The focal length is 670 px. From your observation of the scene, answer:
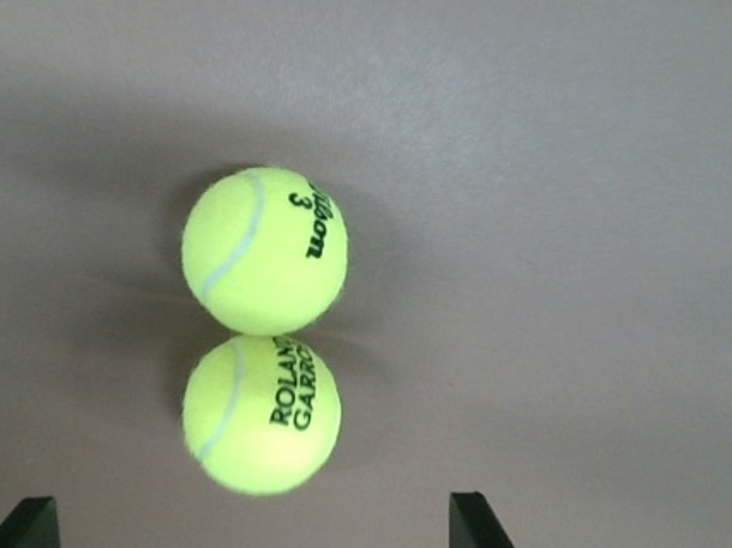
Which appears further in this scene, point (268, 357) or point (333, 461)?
point (333, 461)

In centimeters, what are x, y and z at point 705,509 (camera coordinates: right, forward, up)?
(17.4, 36.0, -12.2)

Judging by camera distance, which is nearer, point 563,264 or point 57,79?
point 57,79

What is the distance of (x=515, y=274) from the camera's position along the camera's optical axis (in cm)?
32.2

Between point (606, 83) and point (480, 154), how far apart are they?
64 millimetres

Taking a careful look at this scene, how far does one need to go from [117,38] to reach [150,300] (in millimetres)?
118

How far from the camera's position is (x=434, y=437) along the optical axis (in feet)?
1.097

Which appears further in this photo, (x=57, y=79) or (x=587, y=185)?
(x=587, y=185)

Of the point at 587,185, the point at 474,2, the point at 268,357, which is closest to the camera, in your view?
the point at 268,357

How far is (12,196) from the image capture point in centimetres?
28.5

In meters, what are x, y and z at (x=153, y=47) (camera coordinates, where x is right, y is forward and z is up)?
(-0.093, 0.280, 0.099)

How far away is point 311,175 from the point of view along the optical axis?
30.1 cm

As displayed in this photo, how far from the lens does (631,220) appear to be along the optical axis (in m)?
0.324

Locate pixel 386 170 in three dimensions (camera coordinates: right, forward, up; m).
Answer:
(0.009, 0.305, 0.047)

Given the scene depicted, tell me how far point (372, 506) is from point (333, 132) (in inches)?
7.33

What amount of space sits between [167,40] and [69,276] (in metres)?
0.116

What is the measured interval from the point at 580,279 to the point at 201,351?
0.603ft

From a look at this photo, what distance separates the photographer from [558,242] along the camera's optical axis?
0.322 metres

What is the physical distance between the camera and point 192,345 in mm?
310

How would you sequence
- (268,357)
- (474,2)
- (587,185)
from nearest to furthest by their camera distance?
1. (268,357)
2. (474,2)
3. (587,185)

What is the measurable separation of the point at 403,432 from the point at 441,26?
0.191m

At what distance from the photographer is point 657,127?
1.038 feet

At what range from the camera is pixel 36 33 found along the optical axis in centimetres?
27.3
